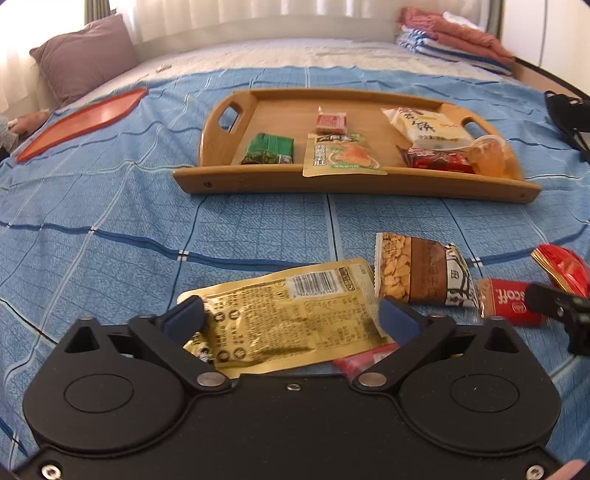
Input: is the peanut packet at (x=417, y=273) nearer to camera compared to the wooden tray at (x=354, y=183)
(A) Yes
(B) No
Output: A
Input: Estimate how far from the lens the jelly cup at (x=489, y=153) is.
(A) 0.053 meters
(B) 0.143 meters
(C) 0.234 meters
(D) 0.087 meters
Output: C
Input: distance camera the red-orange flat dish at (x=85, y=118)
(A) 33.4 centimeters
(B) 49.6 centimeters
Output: B
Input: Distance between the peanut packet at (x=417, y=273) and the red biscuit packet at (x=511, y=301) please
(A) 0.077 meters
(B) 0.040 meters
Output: A
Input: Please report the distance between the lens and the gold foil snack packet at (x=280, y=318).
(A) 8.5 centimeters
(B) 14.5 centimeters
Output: B
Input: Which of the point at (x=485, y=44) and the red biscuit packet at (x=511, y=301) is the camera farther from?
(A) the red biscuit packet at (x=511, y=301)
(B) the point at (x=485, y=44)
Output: B
